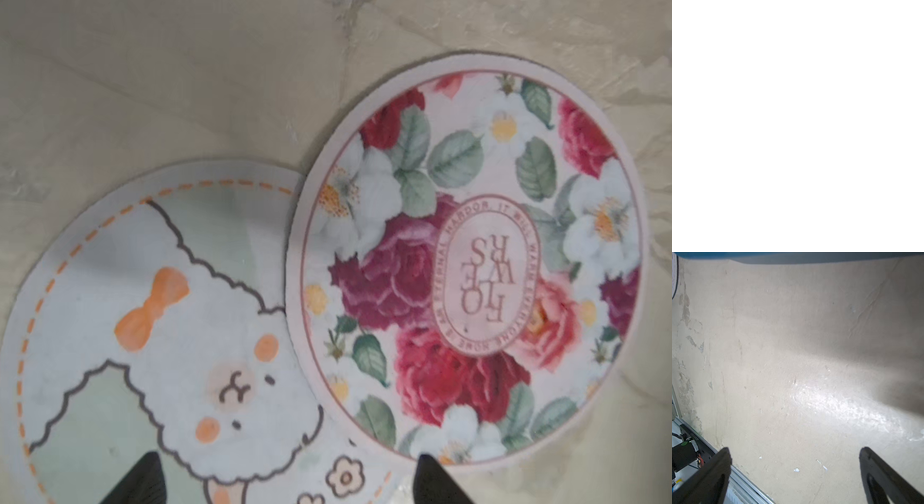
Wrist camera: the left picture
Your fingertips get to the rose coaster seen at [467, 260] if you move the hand 7.1 cm to the right, 2.2 cm up and 8.0 cm forward.
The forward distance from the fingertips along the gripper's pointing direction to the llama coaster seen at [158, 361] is 5.1 cm.
